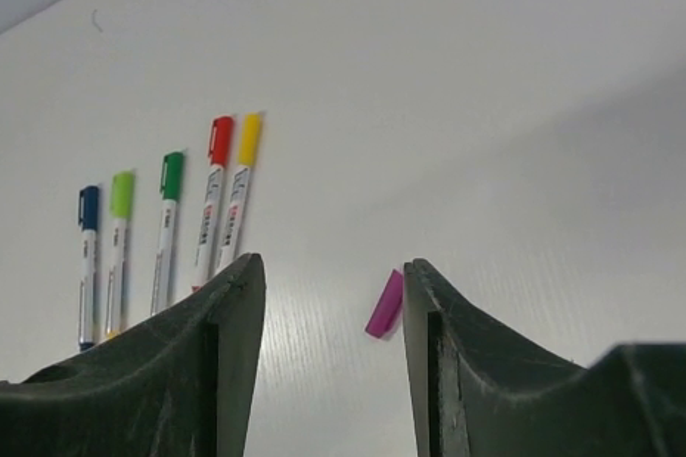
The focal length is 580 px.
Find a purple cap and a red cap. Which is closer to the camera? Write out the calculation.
Purple cap: at (382, 320), depth ≈ 34.7 cm
Red cap: at (222, 128), depth ≈ 44.9 cm
Depths: 34.7 < 44.9
Closer to the camera: purple cap
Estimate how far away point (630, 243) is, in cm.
31.2
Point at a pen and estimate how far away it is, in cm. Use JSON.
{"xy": [173, 165], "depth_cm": 45.7}
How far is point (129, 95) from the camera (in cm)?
51.6
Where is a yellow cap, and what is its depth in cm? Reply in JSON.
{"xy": [251, 123], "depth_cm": 44.2}
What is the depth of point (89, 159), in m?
0.509
